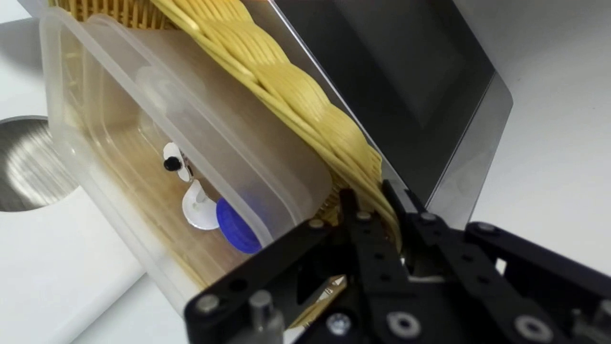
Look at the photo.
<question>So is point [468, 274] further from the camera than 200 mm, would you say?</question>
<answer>no</answer>
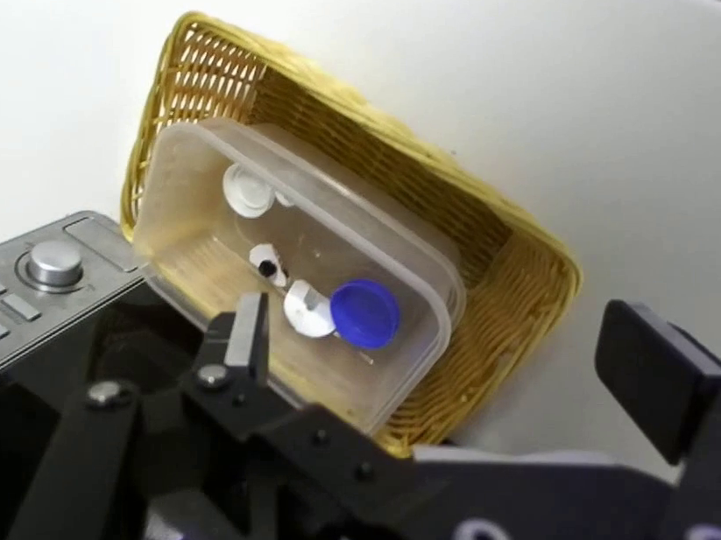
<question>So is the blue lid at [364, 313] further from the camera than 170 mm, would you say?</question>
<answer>yes</answer>
